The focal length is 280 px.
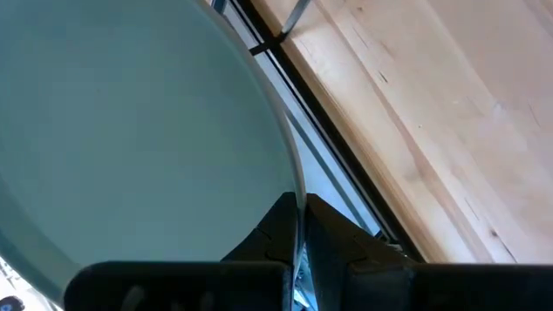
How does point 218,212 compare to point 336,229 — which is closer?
point 336,229

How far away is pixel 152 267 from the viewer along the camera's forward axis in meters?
0.04

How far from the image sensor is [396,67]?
287 millimetres

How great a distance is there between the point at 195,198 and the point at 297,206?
6.5 centimetres

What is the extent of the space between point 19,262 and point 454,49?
346 millimetres

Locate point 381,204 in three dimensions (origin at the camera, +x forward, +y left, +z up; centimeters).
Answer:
(39.5, -14.7, -6.9)

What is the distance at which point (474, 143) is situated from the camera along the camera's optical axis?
0.26 metres

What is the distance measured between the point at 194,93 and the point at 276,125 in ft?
0.14

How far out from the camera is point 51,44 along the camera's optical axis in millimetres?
125

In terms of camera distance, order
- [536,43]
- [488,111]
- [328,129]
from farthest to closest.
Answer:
[328,129] → [488,111] → [536,43]

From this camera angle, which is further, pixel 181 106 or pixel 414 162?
pixel 414 162

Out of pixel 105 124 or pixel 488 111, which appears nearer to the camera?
pixel 105 124

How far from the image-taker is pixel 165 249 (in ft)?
0.51

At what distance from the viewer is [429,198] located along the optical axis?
335mm

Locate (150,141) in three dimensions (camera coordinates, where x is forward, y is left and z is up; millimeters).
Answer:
(136, 61, 7)

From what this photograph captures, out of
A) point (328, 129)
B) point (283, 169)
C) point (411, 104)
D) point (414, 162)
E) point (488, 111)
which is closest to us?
point (283, 169)

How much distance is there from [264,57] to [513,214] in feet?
1.14

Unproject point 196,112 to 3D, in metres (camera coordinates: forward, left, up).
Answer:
(0.118, 0.033, 0.018)

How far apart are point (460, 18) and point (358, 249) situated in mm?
244

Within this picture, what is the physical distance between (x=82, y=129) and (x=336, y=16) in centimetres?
27.3

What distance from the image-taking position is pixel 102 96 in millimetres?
133

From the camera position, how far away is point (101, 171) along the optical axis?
154 millimetres

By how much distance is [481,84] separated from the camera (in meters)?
0.24
